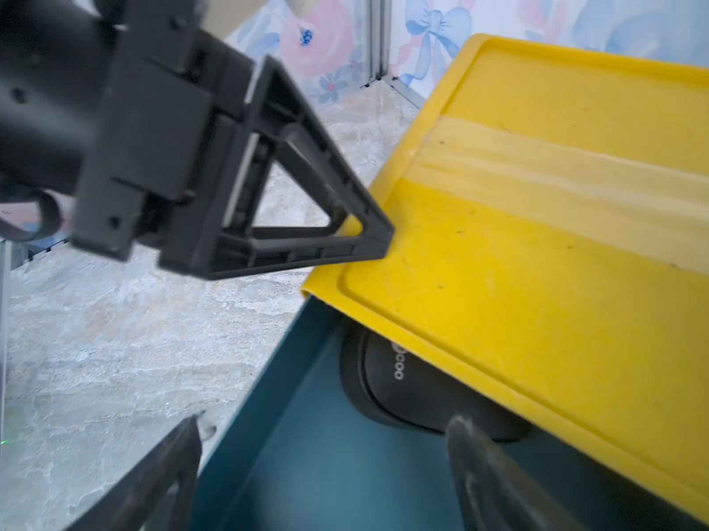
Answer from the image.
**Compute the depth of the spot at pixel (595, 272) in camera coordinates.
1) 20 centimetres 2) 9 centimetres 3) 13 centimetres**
3

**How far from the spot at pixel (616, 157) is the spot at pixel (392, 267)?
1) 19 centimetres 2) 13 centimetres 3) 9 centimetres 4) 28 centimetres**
2

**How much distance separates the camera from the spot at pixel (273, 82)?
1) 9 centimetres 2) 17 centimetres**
1

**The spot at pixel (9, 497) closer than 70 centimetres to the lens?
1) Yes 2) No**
1

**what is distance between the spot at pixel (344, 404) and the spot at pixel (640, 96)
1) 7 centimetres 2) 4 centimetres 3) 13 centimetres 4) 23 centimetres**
4

